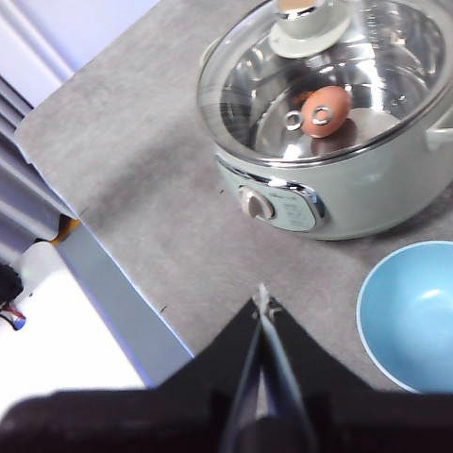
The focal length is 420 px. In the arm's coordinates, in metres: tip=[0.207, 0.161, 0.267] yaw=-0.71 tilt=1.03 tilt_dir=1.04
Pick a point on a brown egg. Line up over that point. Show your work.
Brown egg: at (326, 108)
Where the gripper would land: (356, 446)
Offset right in the picture ~ 0.018 m (measured in the arm's xy plane; from this camera angle, the point appears left of the landing spot)
Offset up in the picture ~ 0.277 m
Picture right, in the arm's axes = (cos(yaw), sin(yaw)) = (cos(-0.71), sin(-0.71)) = (0.758, -0.652)
Picture up, in the arm's axes = (-sin(yaw), cos(yaw)) = (0.652, 0.758)
Move = offset right * picture right + offset up * picture up = 0.018 * (0.758, -0.652) + 0.277 * (0.652, 0.758) = (0.194, 0.198) m
Target = tip + move = (0.207, 0.161) + (0.194, 0.198) = (0.401, 0.359) m
Distance to move = sqrt(0.194**2 + 0.198**2) = 0.277 m
Lined up to begin with (within 0.02 m)? 0.277 >= 0.02, so no
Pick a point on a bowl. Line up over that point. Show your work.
Bowl: at (447, 320)
Where the gripper would land: (356, 446)
Offset right in the picture ~ 0.088 m
Offset up in the picture ~ 0.086 m
Picture right, in the arm's axes = (cos(yaw), sin(yaw)) = (cos(-0.71), sin(-0.71)) = (0.758, -0.652)
Picture up, in the arm's axes = (-sin(yaw), cos(yaw)) = (0.652, 0.758)
Move = offset right * picture right + offset up * picture up = 0.088 * (0.758, -0.652) + 0.086 * (0.652, 0.758) = (0.123, 0.008) m
Target = tip + move = (0.207, 0.161) + (0.123, 0.008) = (0.330, 0.169) m
Distance to move = sqrt(0.123**2 + 0.008**2) = 0.123 m
Lined up to begin with (within 0.02 m)? 0.123 >= 0.02, so no
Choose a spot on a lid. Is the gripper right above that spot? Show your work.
Lid: at (394, 54)
Where the gripper would land: (356, 446)
Offset right in the picture ~ 0.091 m
Offset up in the picture ~ 0.326 m
Picture right, in the arm's axes = (cos(yaw), sin(yaw)) = (cos(-0.71), sin(-0.71)) = (0.758, -0.652)
Picture up, in the arm's axes = (-sin(yaw), cos(yaw)) = (0.652, 0.758)
Move = offset right * picture right + offset up * picture up = 0.091 * (0.758, -0.652) + 0.326 * (0.652, 0.758) = (0.282, 0.188) m
Target = tip + move = (0.207, 0.161) + (0.282, 0.188) = (0.489, 0.349) m
Distance to move = sqrt(0.282**2 + 0.188**2) = 0.339 m
Lined up (within 0.02 m)? 0.339 >= 0.02, so no
